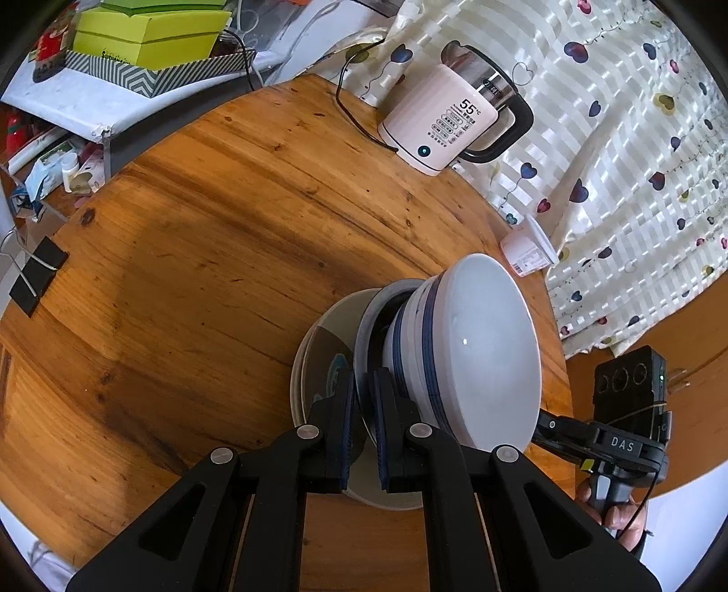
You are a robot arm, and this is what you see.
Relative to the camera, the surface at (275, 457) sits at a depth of 2.6 in.
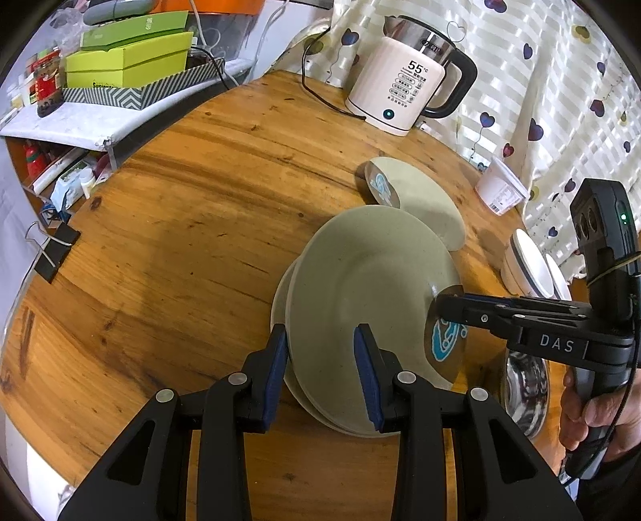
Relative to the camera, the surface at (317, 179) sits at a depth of 9.8 in.
